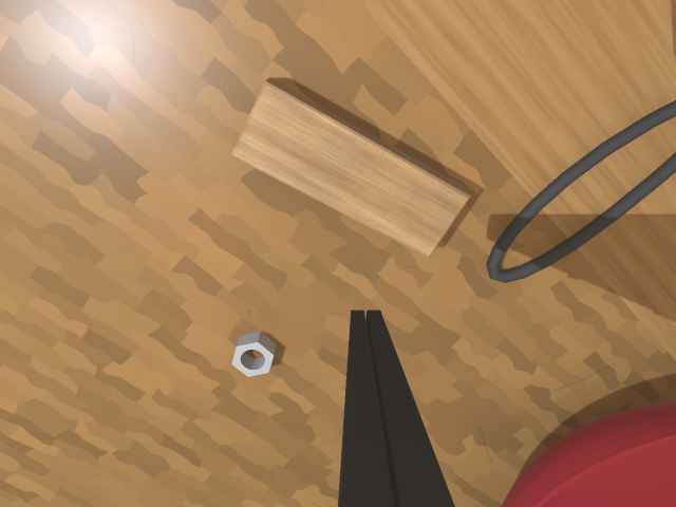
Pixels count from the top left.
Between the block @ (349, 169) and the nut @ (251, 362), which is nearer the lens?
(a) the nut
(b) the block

b

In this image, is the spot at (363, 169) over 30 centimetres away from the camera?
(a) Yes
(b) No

b

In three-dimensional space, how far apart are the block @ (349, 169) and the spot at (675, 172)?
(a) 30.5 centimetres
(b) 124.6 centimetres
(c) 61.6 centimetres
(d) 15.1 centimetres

d

